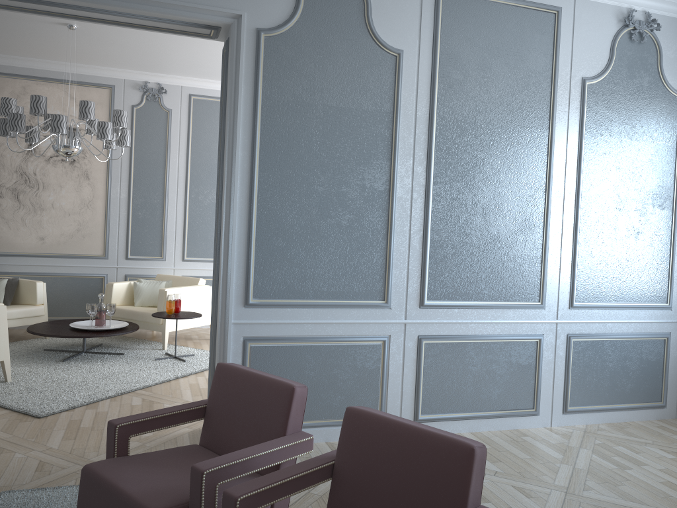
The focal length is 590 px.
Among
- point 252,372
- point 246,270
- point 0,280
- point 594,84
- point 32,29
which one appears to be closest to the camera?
point 252,372

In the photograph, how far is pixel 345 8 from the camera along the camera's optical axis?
316 cm

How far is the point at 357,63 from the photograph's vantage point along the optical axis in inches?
126

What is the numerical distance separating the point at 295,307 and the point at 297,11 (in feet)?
5.11

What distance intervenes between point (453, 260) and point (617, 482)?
1.38 meters

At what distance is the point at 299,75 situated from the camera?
3.10 meters

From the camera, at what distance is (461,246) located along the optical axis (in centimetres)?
343

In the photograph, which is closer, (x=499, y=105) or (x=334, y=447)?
(x=334, y=447)

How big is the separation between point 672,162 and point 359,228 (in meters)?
2.23

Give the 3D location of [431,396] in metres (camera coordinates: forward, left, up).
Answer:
(3.40, -0.54, -0.89)

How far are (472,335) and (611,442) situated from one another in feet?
3.32

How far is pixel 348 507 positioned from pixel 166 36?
4409mm

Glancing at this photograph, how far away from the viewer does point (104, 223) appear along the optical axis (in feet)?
20.4

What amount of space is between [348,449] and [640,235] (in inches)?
115

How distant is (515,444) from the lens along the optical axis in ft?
10.9

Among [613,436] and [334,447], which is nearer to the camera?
[334,447]

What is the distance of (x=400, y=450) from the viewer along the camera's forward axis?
1.62m

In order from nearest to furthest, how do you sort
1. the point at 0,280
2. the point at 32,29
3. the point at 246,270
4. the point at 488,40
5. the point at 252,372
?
the point at 252,372
the point at 246,270
the point at 488,40
the point at 32,29
the point at 0,280

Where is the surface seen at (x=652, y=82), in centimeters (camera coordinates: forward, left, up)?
(381, -204, 105)

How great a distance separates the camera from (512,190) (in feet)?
11.5

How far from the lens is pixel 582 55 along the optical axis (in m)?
3.63

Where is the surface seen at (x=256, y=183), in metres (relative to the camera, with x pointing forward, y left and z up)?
(3.04, 0.42, 0.31)

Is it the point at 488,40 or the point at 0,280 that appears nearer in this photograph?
the point at 488,40
